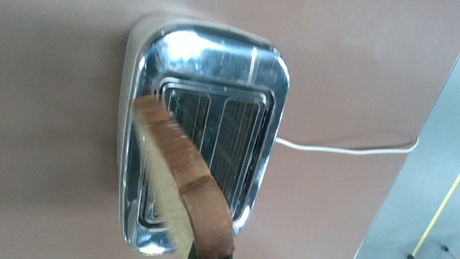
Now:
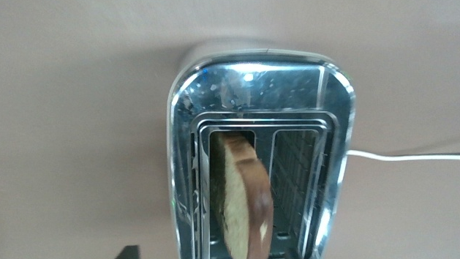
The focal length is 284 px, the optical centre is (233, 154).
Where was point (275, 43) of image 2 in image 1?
hidden
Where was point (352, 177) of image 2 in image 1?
[271, 160]
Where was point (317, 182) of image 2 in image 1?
[253, 149]
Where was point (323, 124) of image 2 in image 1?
[265, 99]
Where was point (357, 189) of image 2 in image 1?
[273, 171]
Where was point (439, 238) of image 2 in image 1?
[329, 217]
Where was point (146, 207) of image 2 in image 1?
[72, 173]
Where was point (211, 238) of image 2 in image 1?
[155, 194]
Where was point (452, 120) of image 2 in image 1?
[347, 121]
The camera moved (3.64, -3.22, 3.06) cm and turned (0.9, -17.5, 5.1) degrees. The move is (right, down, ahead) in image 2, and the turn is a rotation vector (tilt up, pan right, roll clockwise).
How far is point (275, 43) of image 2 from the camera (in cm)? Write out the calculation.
Same point in image 1: hidden, so can't triangulate
Depth by eye ~ 37.5 cm
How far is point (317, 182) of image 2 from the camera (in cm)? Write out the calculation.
Same point in image 1: (253, 149)
Lens distortion: small
Corrected for the turn = (253, 149) rotated by (-0.9, 17.5, -5.1) degrees = (345, 147)
Parallax in y = 147 - 182 = -35 px
Pixels from centre = 147 - 154 = -7 px
Depth = (focal length * move down - pixels from centre * move ahead) / parallax = (284 * (-3.22) - (-7) * 3.06) / (-35) = (-914.48 - (-21.42)) / (-35) = -893.06 / (-35) = 25.5 cm
